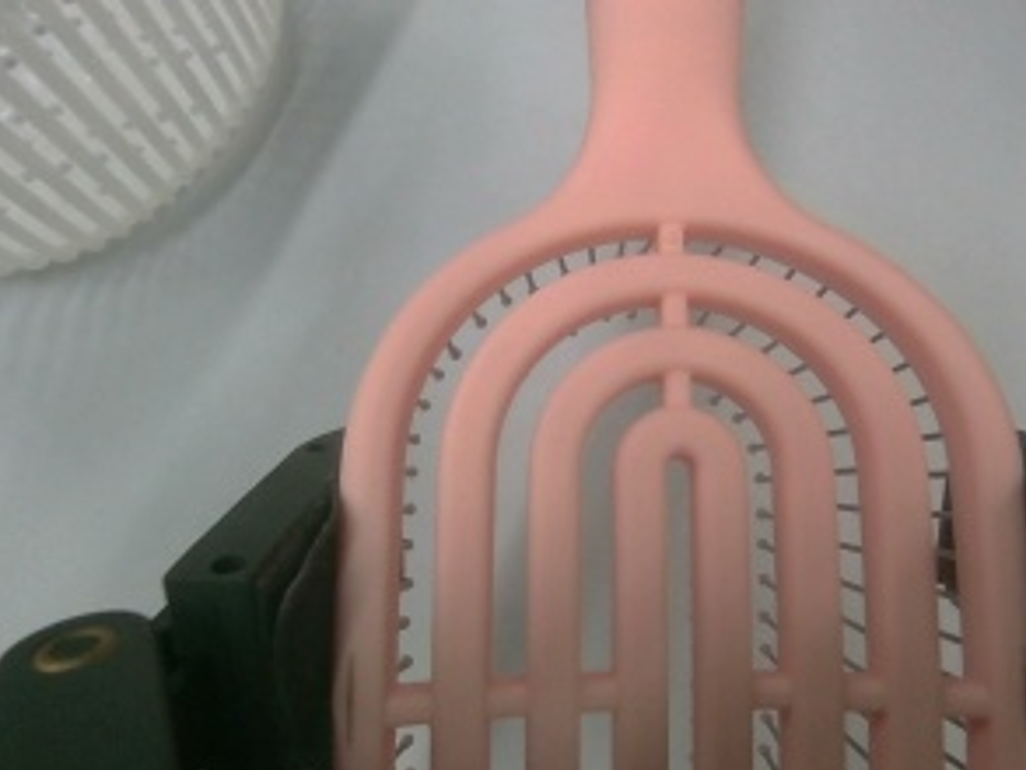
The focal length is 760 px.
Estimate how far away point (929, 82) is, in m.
0.210
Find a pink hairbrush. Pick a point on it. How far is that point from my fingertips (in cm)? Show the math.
Where the fingertips would meet: pixel (661, 470), depth ≈ 11.4 cm
Pink hairbrush: pixel (551, 323), depth ≈ 8.5 cm
Ahead = object depth − fingertip depth = 8.5 − 11.4 = -2.9 cm
Right of the fingertips ≈ -1.5 cm
Down from the fingertips ≈ -1.8 cm
Straight-line distance = √(ahead² + right² + down²) = √((-2.9)² + (-1.5)² + (-1.8)²) = 3.7 cm
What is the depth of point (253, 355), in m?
0.177
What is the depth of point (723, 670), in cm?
7.7
